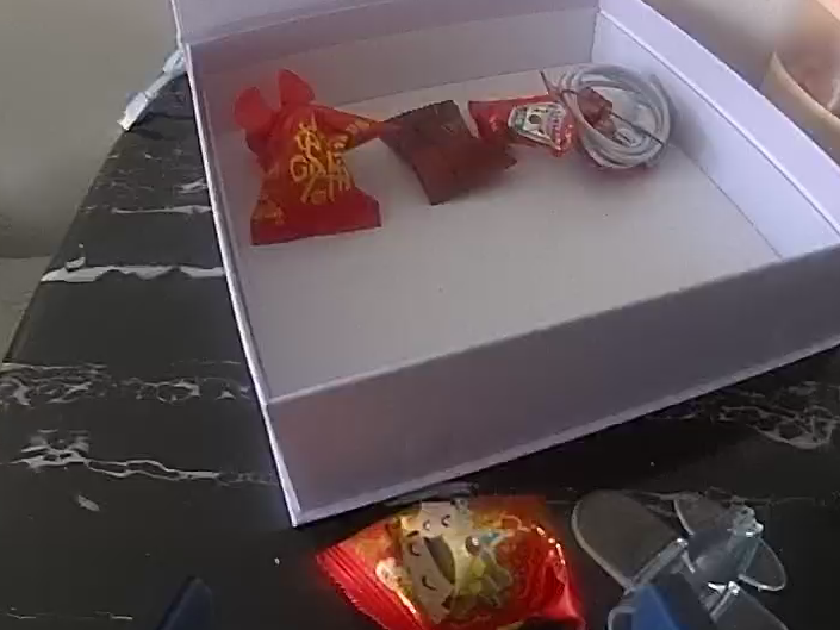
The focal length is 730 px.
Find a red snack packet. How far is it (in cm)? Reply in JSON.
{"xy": [447, 573], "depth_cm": 17.9}
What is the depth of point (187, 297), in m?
0.282
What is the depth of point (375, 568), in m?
0.180
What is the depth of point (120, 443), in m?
0.240
